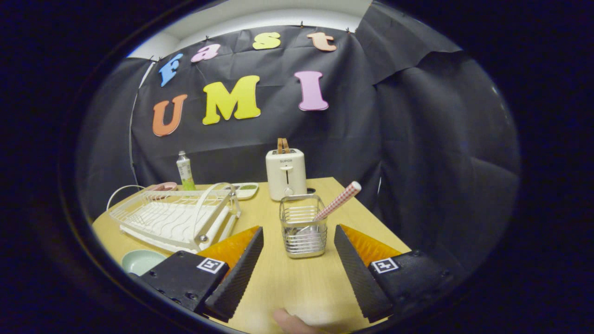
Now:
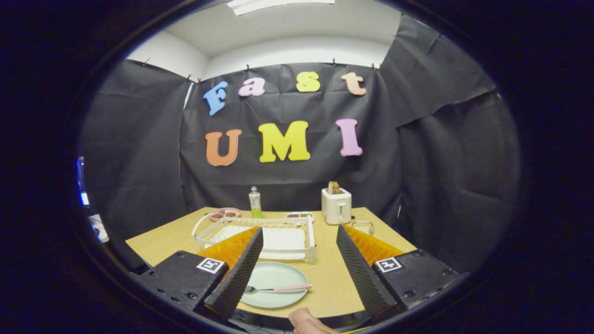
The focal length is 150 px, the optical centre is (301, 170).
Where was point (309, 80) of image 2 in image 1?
[268, 39]
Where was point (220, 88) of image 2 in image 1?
[175, 60]
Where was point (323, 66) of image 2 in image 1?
[287, 28]
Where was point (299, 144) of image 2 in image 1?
[247, 100]
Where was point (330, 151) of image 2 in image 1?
[285, 106]
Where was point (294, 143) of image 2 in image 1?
[241, 99]
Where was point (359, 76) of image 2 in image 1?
[329, 36]
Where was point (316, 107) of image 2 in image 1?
[272, 62]
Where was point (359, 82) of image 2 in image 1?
[328, 40]
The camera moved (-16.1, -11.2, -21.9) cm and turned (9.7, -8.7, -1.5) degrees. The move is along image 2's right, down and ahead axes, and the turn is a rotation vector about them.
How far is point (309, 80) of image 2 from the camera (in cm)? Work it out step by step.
In image 1: (268, 39)
Lens distortion: too large to triangulate
Estimated depth: about 101.6 cm
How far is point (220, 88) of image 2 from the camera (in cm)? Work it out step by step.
In image 1: (175, 60)
Lens distortion: too large to triangulate
Estimated depth: about 97.4 cm
